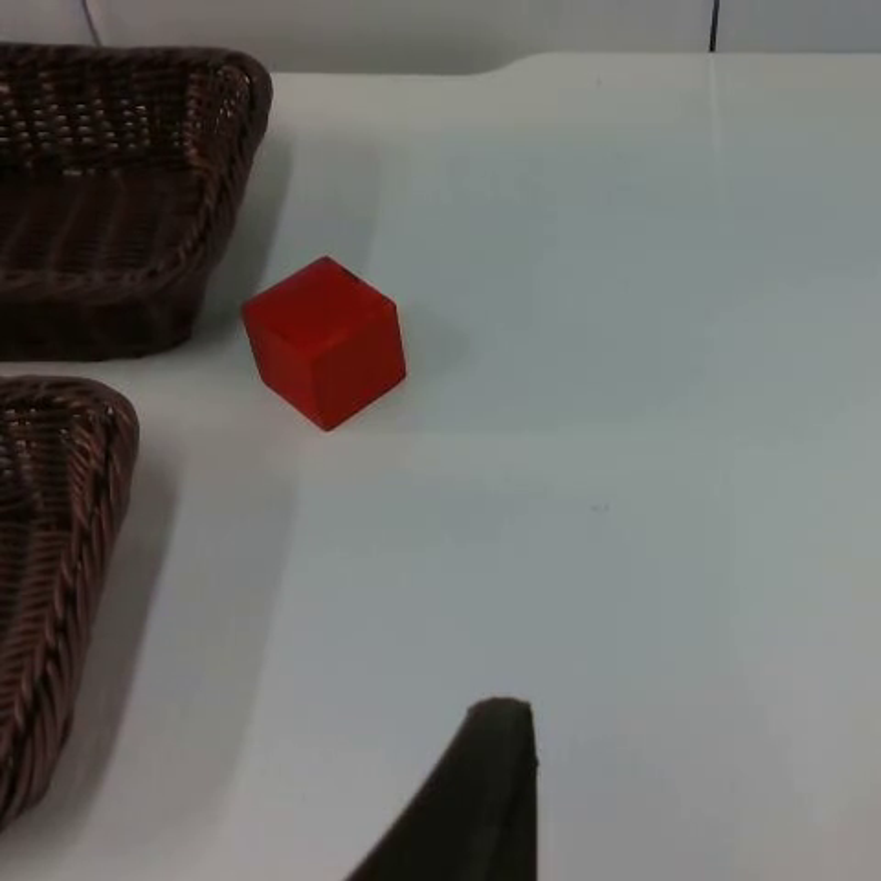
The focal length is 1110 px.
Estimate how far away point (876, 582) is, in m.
0.462
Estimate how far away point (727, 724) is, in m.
0.420
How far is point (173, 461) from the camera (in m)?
0.503
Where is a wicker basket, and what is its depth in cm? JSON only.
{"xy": [129, 145], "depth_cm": 61.3}
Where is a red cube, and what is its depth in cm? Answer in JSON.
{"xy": [323, 331], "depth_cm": 49.0}
